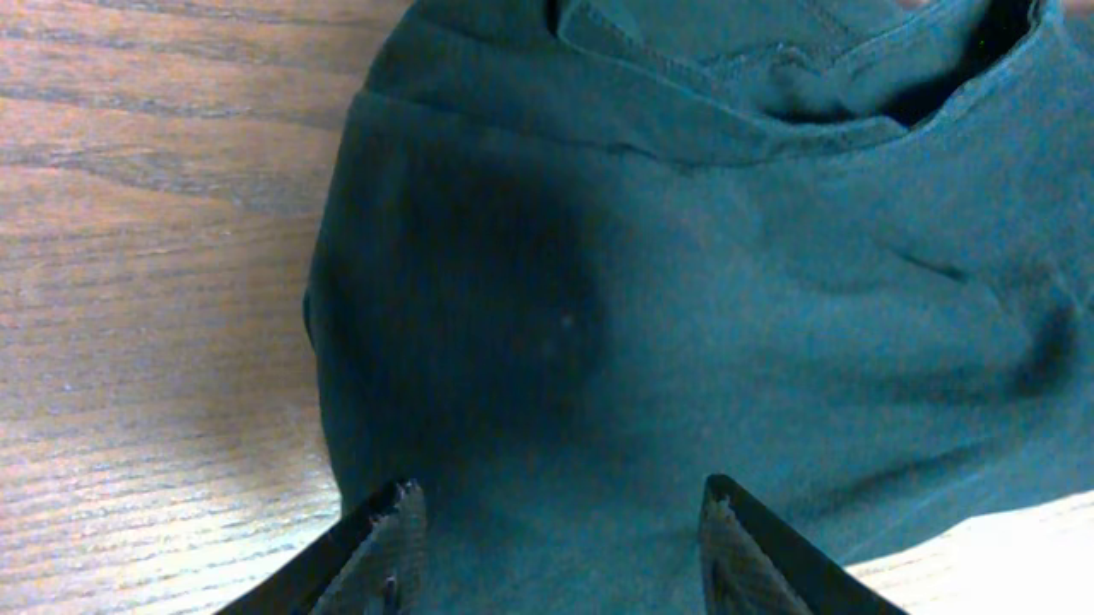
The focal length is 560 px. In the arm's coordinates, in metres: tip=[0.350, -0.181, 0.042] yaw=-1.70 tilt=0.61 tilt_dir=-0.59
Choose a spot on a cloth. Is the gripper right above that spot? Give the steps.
Cloth: at (686, 292)
Where the gripper would land: (487, 453)
Gap right in the image ≈ 0.056 m
Gap up in the image ≈ 0.044 m
Image right, in the arm's axes = (cos(yaw), sin(yaw)) = (cos(-1.70), sin(-1.70)) = (-0.129, -0.992)
Image up, in the arm's axes = (-sin(yaw), cos(yaw)) = (0.992, -0.129)
Move = gap right × image right + gap up × image up = 0.056 × (-0.129, -0.992) + 0.044 × (0.992, -0.129) = (0.036, -0.061) m
Goal = tip + move = (0.350, -0.181) + (0.036, -0.061) = (0.386, -0.242) m
Distance to move = √(0.036² + (-0.061)²) = 0.071 m
Lined up (within 0.02 m)? 0.071 ≥ 0.02, so no
